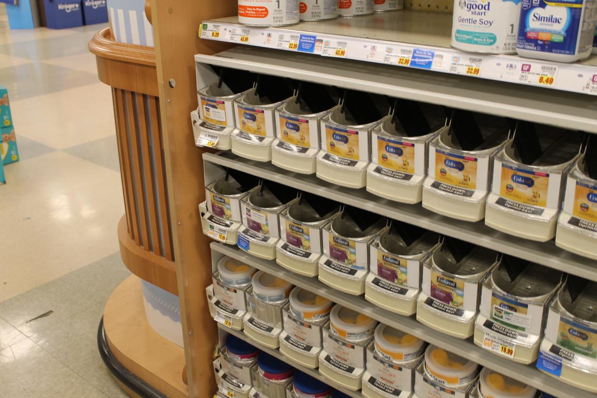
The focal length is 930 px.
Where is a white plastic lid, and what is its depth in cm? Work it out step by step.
Location: (449, 366)
Edges: (425, 356), (474, 376)
Apparent span = √((474 − 425)² + (376 − 356)²) = 53 px
Actual span ≈ 10.8 cm
Distance from the camera = focal length × actual span ÷ apparent span = 930 × 10.8 ÷ 53 = 189.5 cm
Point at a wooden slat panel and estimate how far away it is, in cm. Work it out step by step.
Location: (161, 175)
Edges: (153, 98), (168, 259)
Apparent span = √((168 − 153)² + (259 − 98)²) = 162 px
Actual span ≈ 42.8 cm
Distance from the camera = focal length × actual span ÷ apparent span = 930 × 42.8 ÷ 162 = 245.7 cm
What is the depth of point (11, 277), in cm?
335.7
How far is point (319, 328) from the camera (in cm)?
211.8
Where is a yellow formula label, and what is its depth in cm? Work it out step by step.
Location: (524, 185)
Edges: (501, 177), (547, 194)
Apparent span = √((547 − 501)² + (194 − 177)²) = 49 px
Actual span ≈ 8.7 cm
Distance from the camera = focal length × actual span ÷ apparent span = 930 × 8.7 ÷ 49 = 165.1 cm
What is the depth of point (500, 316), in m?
1.77
